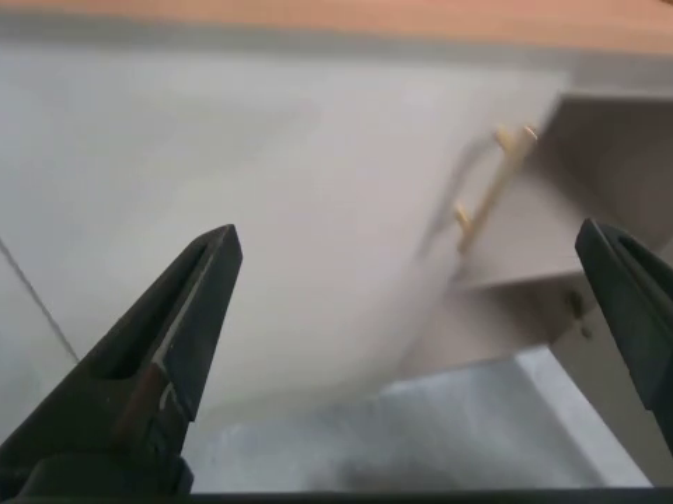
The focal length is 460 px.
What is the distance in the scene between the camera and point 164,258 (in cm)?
36.6

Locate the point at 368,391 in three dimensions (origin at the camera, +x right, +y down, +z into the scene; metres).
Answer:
(0.057, 0.247, 0.805)

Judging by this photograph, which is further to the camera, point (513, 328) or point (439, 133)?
point (513, 328)

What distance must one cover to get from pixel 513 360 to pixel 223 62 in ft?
3.153

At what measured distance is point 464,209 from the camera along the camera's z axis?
1.397 ft

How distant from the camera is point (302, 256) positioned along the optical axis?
1.371 feet

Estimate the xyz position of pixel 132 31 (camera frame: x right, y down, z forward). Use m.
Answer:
(-0.094, -0.102, 0.221)

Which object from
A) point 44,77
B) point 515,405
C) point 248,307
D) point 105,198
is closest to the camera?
point 44,77

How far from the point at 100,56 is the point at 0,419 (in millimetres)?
326

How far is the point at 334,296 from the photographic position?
0.493 metres

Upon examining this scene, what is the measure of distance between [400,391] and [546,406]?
1.077ft

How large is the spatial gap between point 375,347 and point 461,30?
0.471 metres

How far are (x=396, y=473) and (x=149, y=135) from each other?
2.536 ft

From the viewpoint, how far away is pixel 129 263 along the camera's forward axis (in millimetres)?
362

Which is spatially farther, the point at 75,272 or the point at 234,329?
the point at 234,329

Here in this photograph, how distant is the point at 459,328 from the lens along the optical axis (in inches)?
35.40

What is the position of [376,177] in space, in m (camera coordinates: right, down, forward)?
(0.032, -0.058, 0.356)

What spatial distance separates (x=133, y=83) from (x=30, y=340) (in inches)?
10.71

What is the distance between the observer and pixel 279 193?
1.129ft

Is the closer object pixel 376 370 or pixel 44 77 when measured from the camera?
pixel 44 77

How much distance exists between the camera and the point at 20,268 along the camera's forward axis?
336 millimetres

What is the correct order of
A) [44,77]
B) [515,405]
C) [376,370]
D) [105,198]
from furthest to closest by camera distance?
1. [515,405]
2. [376,370]
3. [105,198]
4. [44,77]

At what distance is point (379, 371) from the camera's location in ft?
2.412
